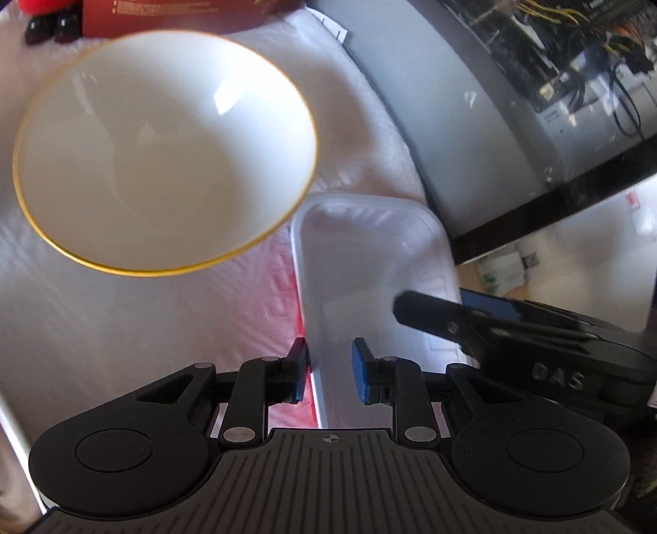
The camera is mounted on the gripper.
<question>Where along the depth axis is the white rectangular tray at x=368, y=262, counting from the camera? (Unit: inches) Digits only.</question>
<answer>7.9</answer>
<question>Where along the depth axis is the white cloth at x=102, y=319, counting from the camera? (Unit: inches) Digits only.</question>
<answer>5.2</answer>
<question>Where along the depth axis is the spot at x=95, y=364, counting from the camera? (Unit: inches) Digits only.</question>
<answer>4.9</answer>
